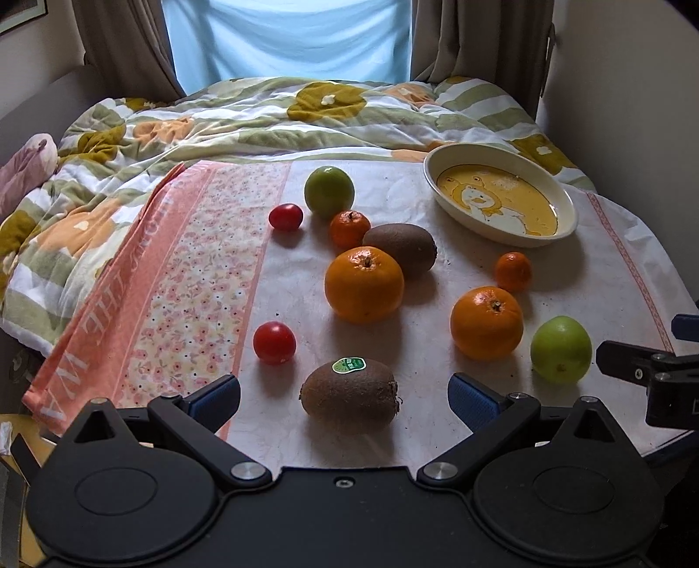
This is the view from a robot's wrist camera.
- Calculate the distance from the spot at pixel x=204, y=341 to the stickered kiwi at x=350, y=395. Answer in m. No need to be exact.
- 0.14 m
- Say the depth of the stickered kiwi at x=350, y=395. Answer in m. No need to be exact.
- 0.19 m
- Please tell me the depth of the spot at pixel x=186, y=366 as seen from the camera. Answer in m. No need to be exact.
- 0.24 m
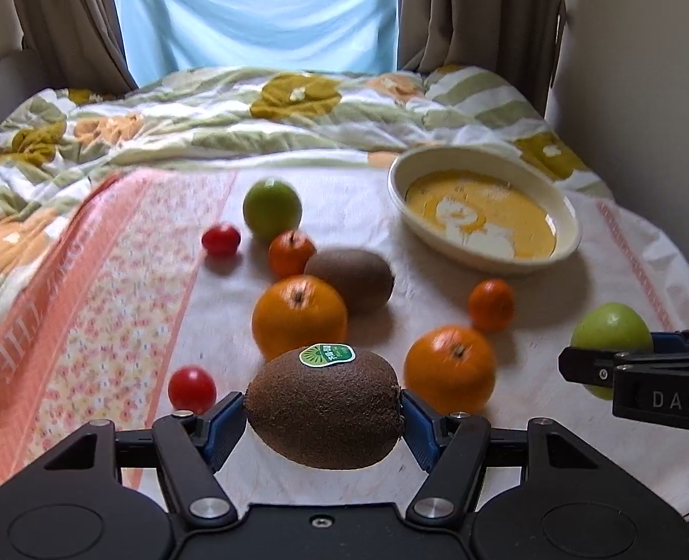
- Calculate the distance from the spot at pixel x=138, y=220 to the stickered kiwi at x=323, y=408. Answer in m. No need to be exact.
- 0.34 m
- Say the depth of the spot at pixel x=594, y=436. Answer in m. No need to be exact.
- 0.21 m
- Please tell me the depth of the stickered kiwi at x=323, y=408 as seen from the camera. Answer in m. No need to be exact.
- 0.12 m
